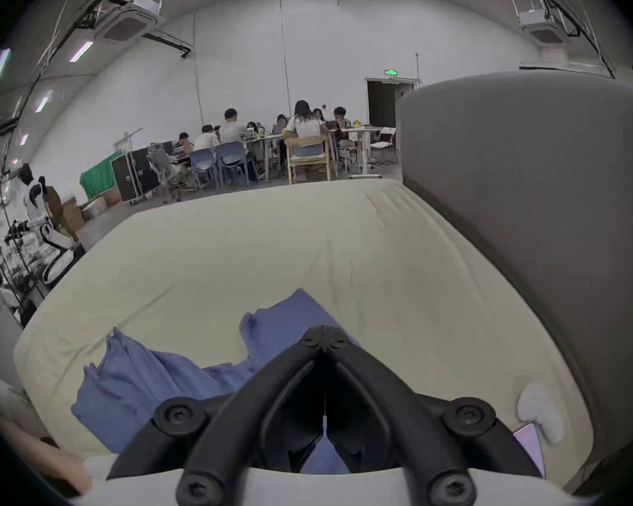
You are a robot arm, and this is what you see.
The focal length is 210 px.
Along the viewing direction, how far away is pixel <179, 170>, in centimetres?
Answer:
Around 318.3 cm.
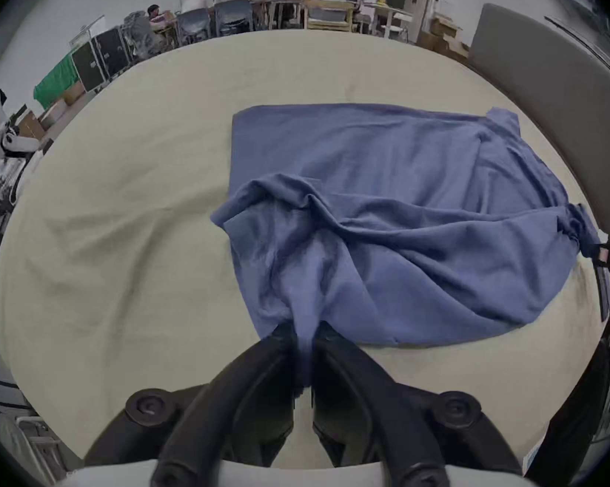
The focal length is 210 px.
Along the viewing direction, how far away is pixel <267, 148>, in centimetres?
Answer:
Around 22.2 cm.
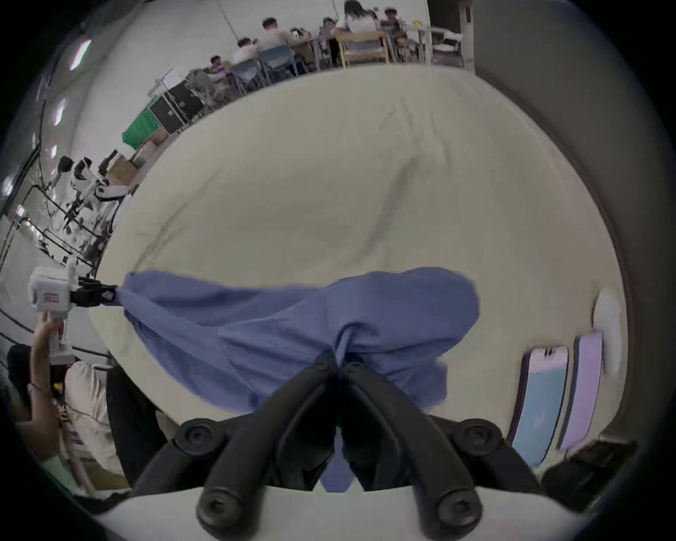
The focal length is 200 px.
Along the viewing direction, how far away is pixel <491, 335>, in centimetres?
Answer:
Around 16.9 cm.
